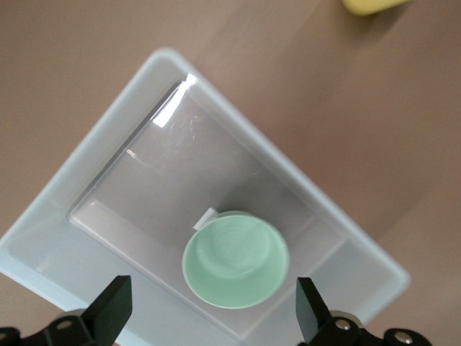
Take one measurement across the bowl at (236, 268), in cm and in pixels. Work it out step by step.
Physical span ≈ 11.5 cm
Edges: (214, 305), (257, 218)
Span in pixels = √((257 − 214)² + (305 − 218)²) = 97 px
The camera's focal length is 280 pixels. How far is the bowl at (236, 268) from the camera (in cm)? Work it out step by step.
Depth = focal length × physical span ÷ span in pixels = 280 × 11.5 ÷ 97 = 33.2 cm
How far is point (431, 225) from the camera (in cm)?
37.8
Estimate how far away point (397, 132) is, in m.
0.34
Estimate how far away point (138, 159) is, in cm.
32.7
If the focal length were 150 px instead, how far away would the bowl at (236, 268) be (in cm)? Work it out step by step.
Depth = focal length × physical span ÷ span in pixels = 150 × 11.5 ÷ 97 = 17.8 cm
